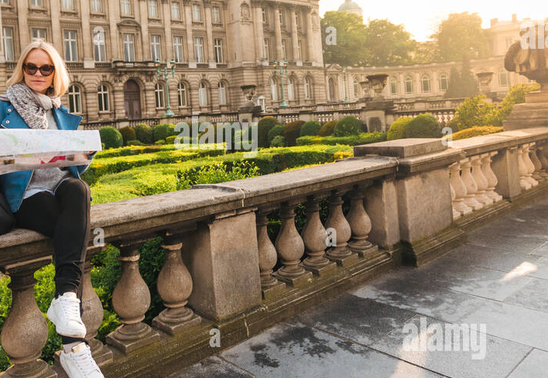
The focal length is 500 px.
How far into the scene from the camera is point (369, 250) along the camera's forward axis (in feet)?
16.4

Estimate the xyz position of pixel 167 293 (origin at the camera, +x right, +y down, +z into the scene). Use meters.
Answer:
(-0.73, 0.71, 3.39)

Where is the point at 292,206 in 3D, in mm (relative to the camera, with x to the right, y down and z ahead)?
(141, 139, 4154)

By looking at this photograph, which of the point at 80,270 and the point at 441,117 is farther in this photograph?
the point at 441,117

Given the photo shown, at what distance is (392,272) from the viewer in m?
5.12

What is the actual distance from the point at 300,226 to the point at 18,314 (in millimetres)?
3147

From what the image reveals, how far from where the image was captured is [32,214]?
8.61ft

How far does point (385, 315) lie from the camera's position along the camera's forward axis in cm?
406

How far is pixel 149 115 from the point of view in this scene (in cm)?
4751

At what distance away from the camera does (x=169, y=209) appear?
124 inches

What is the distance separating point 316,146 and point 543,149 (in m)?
5.20

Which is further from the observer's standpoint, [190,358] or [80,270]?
[190,358]

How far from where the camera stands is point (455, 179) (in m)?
6.43

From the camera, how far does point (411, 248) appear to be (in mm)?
5248

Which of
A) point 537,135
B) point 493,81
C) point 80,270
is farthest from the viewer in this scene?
point 493,81

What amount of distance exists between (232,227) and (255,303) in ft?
2.10

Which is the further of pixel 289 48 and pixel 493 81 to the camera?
pixel 493 81

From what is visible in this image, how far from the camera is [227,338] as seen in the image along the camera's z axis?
352cm

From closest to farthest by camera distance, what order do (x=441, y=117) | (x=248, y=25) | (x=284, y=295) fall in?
(x=284, y=295) < (x=441, y=117) < (x=248, y=25)

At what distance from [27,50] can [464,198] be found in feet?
17.9

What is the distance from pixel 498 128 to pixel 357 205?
8530mm

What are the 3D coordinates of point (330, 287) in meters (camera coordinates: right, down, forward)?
(0.46, 0.83, 4.38)

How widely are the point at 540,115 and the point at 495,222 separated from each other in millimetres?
3704
